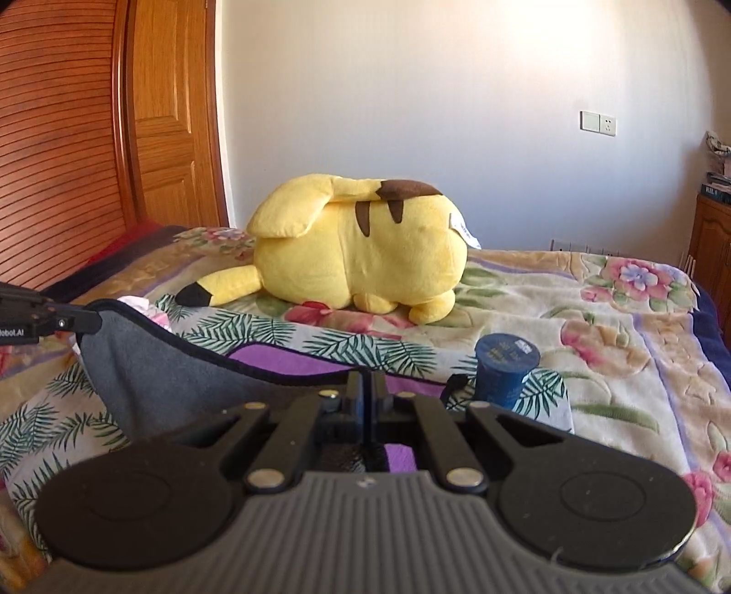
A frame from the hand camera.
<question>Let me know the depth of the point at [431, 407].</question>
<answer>8.7 cm or so.</answer>
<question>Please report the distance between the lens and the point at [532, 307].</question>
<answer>56.2 cm or so.</answer>
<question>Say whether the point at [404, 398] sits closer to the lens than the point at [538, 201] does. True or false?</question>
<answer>true</answer>
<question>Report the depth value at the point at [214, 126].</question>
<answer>159.4 cm or so.</answer>
